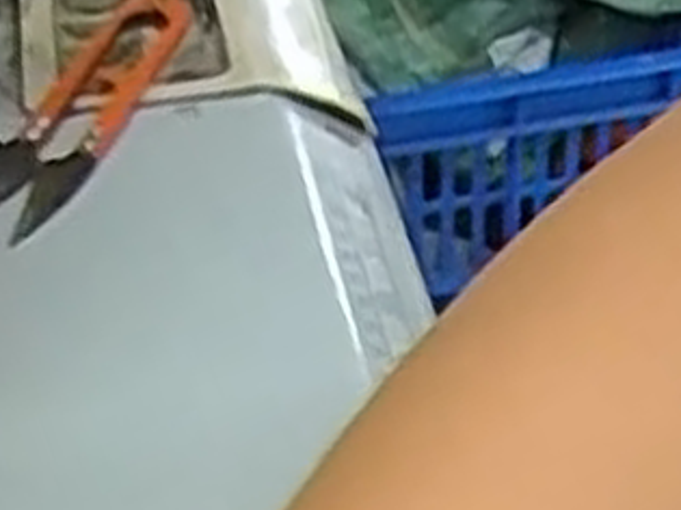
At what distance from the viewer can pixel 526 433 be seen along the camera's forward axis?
0.28 metres

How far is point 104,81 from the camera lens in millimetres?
496

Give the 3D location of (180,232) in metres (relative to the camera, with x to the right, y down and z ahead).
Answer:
(-0.043, -0.006, 0.464)

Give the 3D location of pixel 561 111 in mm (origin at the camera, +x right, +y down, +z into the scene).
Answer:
(103, -67, 779)

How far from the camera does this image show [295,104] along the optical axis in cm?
50.7

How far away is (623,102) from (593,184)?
1.537ft

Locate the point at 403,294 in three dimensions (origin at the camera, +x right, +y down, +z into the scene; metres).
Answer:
(0.017, 0.011, 0.453)

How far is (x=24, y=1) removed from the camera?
0.54m

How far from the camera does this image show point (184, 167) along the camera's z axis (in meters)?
0.48

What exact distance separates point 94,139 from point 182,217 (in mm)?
37

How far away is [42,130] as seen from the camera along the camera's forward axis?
0.48 m

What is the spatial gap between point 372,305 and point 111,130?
3.83 inches

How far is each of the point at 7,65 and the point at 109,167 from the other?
0.223 ft

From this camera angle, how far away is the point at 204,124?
494mm

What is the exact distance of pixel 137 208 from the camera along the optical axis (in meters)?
0.47

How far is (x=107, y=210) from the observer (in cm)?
46.3

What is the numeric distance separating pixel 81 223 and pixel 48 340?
0.04 metres
